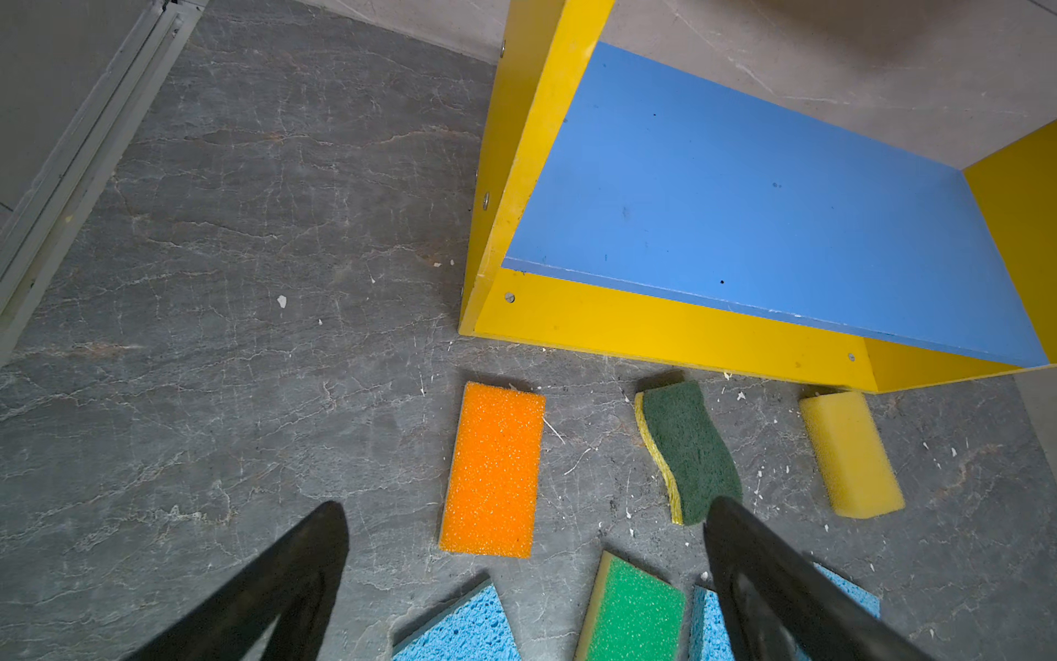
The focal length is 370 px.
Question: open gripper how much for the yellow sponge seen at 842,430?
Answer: Just about 69 millimeters.

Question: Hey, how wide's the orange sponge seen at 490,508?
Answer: Around 68 millimeters, I'd say.

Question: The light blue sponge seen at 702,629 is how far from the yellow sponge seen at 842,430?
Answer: About 243 millimeters.

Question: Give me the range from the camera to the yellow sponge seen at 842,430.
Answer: Close to 386 millimeters.

